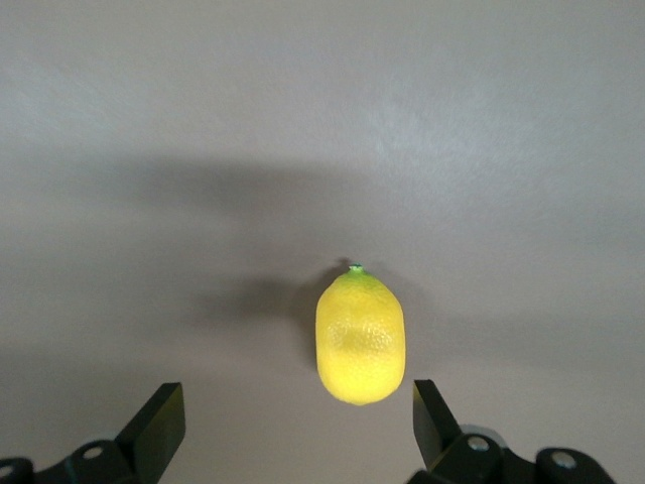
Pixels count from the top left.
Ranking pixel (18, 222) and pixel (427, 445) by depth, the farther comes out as pixel (18, 222).
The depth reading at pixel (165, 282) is 28.9 cm.
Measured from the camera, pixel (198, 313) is 29.3 cm away.
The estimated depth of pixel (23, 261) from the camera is 29.1 cm.
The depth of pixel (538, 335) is 28.4 cm.
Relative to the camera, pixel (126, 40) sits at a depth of 25.6 cm.
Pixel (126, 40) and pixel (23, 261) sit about 17.9 cm from each other.
